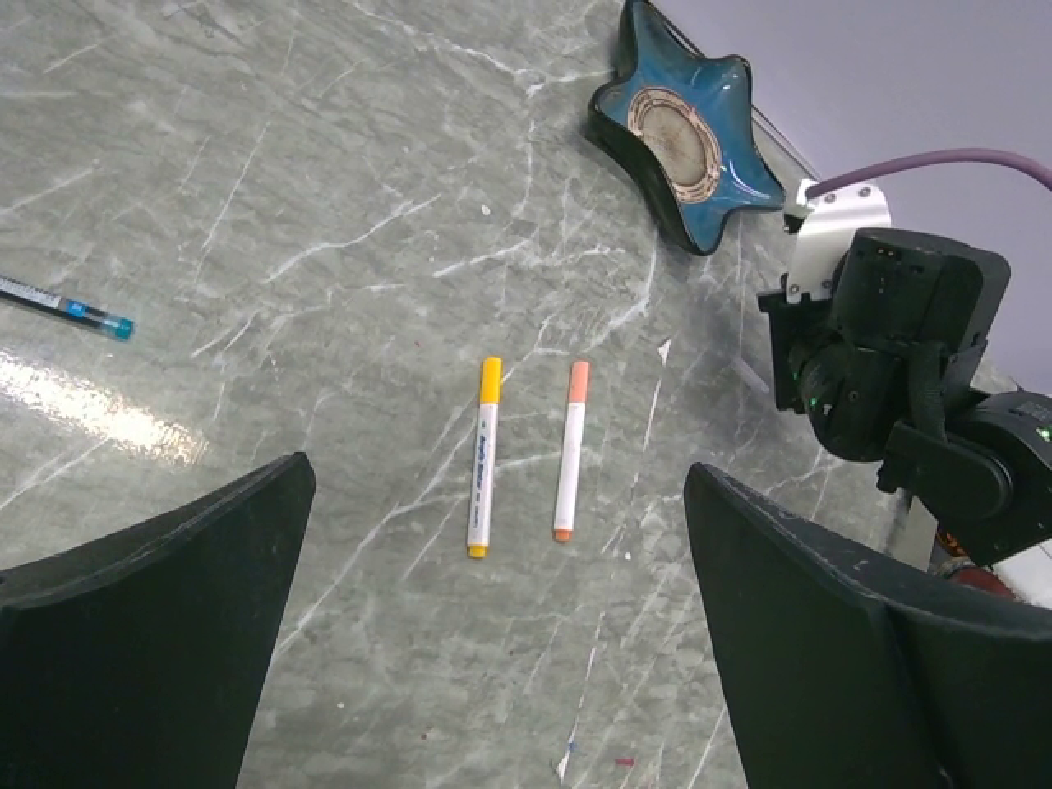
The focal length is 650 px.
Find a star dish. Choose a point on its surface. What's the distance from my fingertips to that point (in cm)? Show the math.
Where the fingertips would meet: pixel (498, 475), depth ≈ 14.9 cm
Star dish: pixel (740, 165), depth ≈ 56.3 cm
Forward = object depth − fingertip depth = 56.3 − 14.9 = 41.4 cm
Right of the fingertips ≈ 19.7 cm
Down from the fingertips ≈ -22.3 cm
Straight-line distance = √(forward² + right² + down²) = √(41.4² + 19.7² + (-22.3)²) = 51.0 cm
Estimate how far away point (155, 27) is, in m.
0.34
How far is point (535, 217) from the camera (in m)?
0.46
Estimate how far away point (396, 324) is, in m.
0.39
